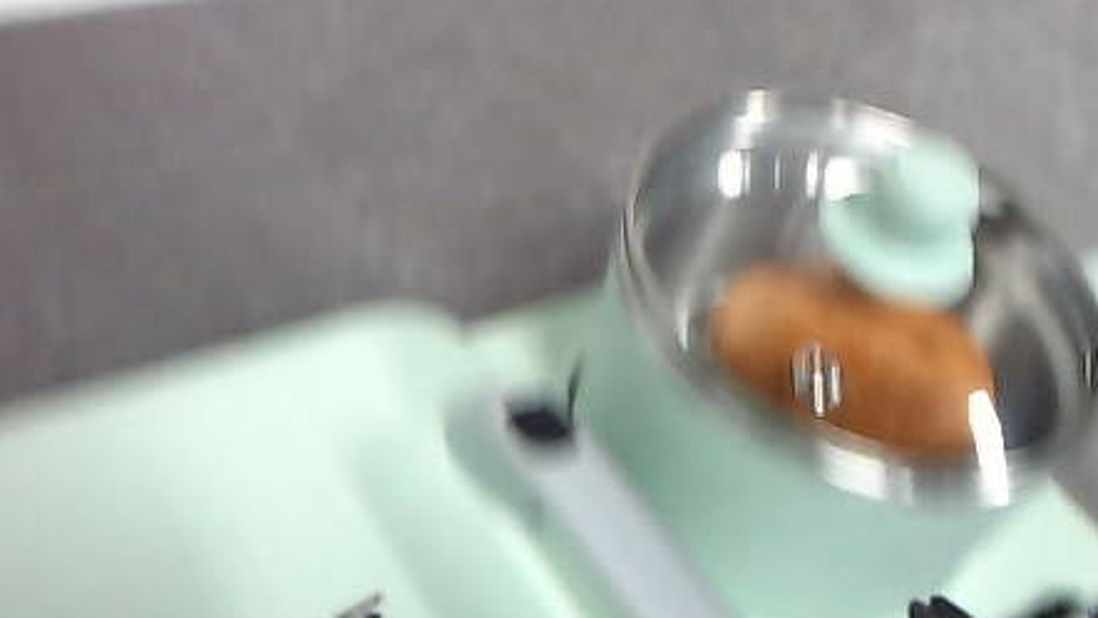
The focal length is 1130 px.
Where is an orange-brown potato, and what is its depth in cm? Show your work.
Position in the image: (915, 366)
Endpoints: (716, 308), (967, 396)
Size in pixels = √((967 − 716)² + (396 − 308)²) = 266 px
Physical size ≈ 7.9 cm
Distance from the camera = focal length × physical size / size in pixels = 1130 × 7.9 / 266 = 33.6 cm
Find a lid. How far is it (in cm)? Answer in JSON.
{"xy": [855, 291], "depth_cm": 32.7}
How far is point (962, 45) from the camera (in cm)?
77.2
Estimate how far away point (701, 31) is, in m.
0.70
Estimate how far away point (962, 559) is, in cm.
34.7
